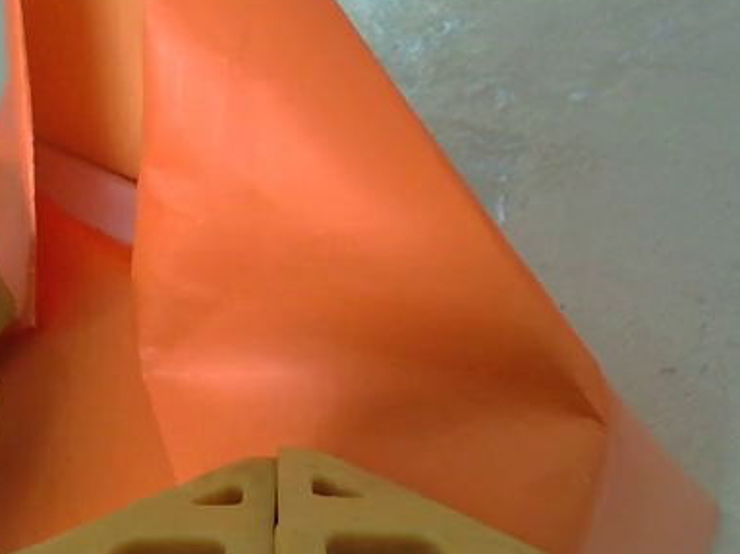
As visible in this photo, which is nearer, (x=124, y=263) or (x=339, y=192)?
(x=339, y=192)

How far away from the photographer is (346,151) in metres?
0.088

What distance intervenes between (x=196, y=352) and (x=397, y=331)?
28 millimetres

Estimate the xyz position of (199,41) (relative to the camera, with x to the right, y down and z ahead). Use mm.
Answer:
(-20, -28, 86)

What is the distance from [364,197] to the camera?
0.088 metres

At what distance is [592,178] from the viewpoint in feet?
0.832

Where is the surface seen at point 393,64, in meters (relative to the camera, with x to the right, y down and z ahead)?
(0.009, -0.085, 0.302)

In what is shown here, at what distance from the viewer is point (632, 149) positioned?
9.84 inches

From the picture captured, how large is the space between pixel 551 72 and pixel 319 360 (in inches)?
7.98

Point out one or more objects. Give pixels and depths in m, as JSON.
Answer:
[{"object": "paper", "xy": [302, 201], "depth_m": 0.089}]

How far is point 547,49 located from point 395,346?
0.207 metres

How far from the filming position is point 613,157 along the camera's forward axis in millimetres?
252

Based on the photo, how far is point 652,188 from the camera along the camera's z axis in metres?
0.245

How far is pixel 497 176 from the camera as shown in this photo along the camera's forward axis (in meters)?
0.269

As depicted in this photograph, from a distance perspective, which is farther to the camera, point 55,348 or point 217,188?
point 55,348

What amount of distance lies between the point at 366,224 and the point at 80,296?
66 mm

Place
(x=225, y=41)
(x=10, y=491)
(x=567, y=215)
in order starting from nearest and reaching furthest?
1. (x=225, y=41)
2. (x=10, y=491)
3. (x=567, y=215)

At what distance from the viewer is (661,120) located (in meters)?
0.248
